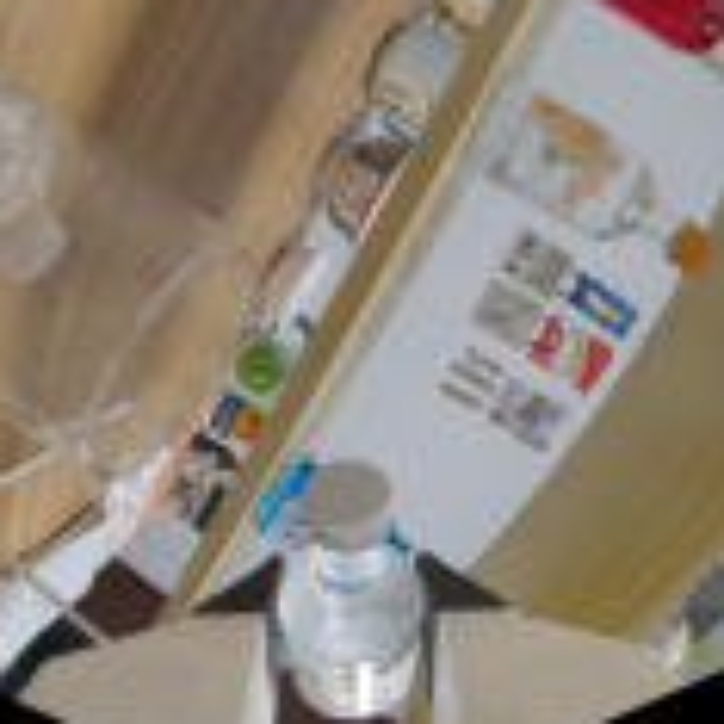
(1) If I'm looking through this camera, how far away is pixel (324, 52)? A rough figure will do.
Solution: 39 cm
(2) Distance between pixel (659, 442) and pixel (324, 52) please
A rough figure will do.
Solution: 38 cm
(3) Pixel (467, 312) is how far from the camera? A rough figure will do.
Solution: 199 cm
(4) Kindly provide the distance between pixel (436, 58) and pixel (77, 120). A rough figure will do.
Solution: 47 cm
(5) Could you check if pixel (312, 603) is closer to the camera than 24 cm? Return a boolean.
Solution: true
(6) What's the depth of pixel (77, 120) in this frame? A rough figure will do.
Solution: 11 cm
